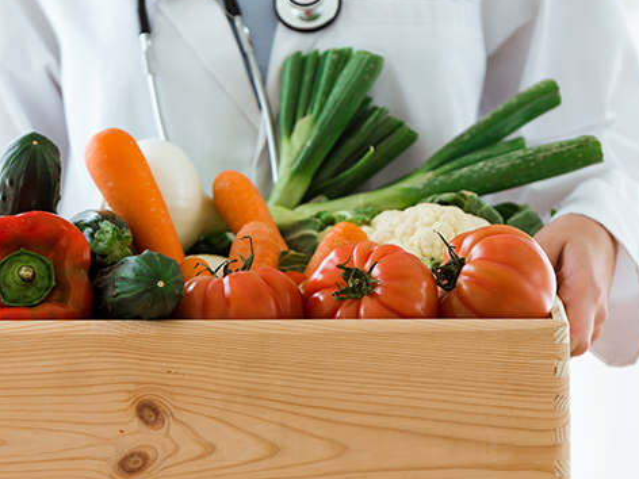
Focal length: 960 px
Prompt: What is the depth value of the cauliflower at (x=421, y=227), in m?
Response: 0.69 meters

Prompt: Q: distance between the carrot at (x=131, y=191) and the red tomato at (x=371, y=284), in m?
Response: 0.21 meters

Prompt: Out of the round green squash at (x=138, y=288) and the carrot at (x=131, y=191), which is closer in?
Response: the round green squash

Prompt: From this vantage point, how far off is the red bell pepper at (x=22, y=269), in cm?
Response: 51 centimeters

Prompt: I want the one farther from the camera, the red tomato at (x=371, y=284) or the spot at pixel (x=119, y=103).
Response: the spot at pixel (x=119, y=103)

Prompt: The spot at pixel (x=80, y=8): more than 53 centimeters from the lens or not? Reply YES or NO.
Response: YES

